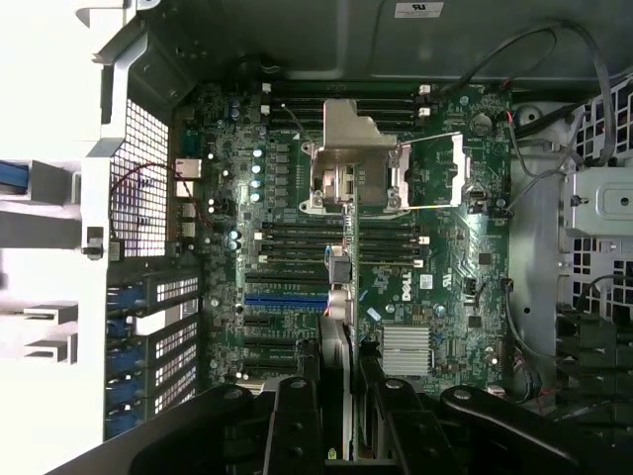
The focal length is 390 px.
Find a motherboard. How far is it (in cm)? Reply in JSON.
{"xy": [302, 205], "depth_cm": 36.7}
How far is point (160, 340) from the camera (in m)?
0.287
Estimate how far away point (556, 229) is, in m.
0.369
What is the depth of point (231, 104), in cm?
37.0
